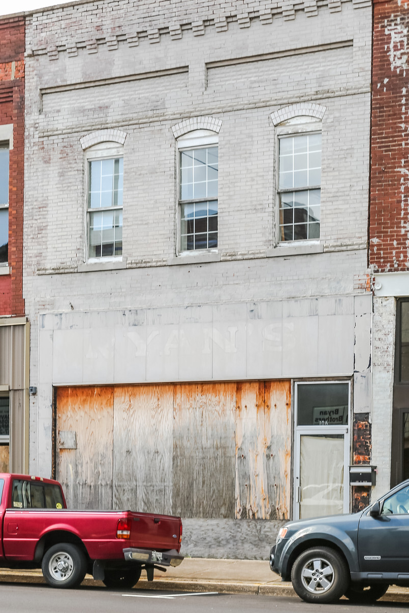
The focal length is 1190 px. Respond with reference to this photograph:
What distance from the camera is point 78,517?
1514 centimetres

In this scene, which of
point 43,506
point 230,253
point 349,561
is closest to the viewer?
point 349,561

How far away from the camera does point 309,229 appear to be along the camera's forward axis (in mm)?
19301

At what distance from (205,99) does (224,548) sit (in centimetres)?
748

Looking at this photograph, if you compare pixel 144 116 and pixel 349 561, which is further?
pixel 144 116

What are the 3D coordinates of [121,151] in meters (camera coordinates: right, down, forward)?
(-1.45, -2.72, 20.89)

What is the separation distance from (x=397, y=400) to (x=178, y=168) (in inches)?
219

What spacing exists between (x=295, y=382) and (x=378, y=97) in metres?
4.66

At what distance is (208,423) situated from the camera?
1963 cm

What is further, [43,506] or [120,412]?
[120,412]

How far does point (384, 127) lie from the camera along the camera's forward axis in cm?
1849

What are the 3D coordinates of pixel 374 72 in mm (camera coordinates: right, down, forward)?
(2655, -3670, 18710)

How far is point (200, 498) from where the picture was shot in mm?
19593

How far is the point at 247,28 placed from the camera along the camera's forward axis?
1991 cm

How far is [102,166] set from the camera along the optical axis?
833 inches

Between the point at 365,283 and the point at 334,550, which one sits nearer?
the point at 334,550

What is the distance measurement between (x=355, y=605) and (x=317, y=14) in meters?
9.85

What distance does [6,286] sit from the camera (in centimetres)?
2165

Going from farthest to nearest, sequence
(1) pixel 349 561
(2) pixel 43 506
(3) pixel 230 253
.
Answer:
(3) pixel 230 253
(2) pixel 43 506
(1) pixel 349 561

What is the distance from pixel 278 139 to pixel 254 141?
386mm

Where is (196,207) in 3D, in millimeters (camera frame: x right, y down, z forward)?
(-138, -1690, 20286)

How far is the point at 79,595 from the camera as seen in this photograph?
47.1ft

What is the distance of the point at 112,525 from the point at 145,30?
9.57m
